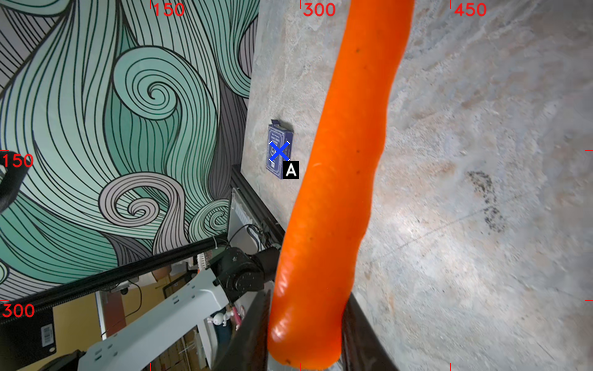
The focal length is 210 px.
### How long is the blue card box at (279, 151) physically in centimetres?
approximately 9.5 cm

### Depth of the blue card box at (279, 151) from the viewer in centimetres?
approximately 40.6 cm

